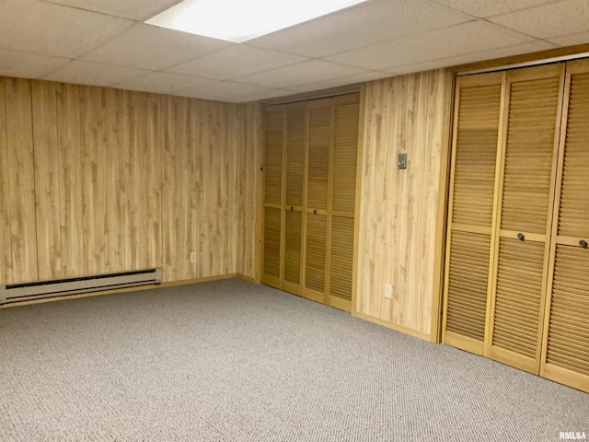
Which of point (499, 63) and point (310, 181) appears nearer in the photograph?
point (499, 63)

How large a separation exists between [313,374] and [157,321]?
1.71 meters

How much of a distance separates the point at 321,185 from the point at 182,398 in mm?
2668

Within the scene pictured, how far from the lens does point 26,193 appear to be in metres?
4.52

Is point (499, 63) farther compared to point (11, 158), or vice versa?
point (11, 158)

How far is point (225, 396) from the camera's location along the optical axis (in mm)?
2828

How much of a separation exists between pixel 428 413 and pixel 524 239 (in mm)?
1415

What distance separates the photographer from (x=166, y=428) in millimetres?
2463

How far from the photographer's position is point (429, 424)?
2.55 m

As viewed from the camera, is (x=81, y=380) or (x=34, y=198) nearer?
(x=81, y=380)

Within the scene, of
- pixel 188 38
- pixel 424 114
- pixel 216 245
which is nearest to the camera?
pixel 188 38

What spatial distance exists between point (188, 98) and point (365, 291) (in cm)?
304

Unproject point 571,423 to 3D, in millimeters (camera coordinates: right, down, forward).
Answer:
(1553, 1134, 2609)

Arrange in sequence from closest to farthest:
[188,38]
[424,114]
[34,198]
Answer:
[188,38]
[424,114]
[34,198]

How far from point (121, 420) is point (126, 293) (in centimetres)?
278

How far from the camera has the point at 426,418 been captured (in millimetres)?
2617

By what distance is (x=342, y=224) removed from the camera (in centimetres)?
462

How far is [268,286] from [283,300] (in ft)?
2.03

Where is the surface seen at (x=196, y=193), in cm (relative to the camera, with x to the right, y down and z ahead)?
(-119, -33, 564)

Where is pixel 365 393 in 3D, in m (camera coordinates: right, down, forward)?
(0.45, 1.08, 2.90)

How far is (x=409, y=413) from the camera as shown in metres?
2.66

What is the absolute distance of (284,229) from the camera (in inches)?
210

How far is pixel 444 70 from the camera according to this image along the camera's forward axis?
11.9 ft
